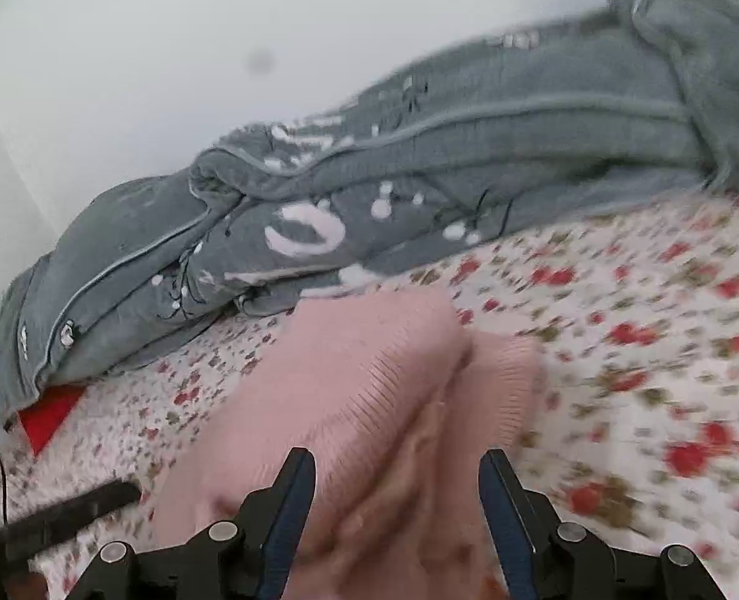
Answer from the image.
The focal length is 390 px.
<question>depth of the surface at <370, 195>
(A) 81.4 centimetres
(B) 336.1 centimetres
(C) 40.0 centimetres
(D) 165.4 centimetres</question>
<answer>C</answer>
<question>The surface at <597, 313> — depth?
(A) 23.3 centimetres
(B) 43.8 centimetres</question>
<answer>A</answer>
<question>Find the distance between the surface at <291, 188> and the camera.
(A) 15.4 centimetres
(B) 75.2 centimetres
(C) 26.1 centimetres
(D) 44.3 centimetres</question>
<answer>D</answer>
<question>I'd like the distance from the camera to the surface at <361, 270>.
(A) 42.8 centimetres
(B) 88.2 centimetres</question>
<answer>A</answer>
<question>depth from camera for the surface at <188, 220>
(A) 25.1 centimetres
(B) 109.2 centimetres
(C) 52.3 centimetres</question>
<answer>C</answer>
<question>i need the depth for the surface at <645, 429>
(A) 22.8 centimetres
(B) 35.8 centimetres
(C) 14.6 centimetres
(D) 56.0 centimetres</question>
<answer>C</answer>
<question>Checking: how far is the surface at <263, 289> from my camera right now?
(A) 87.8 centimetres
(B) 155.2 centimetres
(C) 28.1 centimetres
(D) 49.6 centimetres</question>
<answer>D</answer>
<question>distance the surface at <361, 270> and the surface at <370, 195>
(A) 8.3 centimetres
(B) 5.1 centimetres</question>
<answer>A</answer>
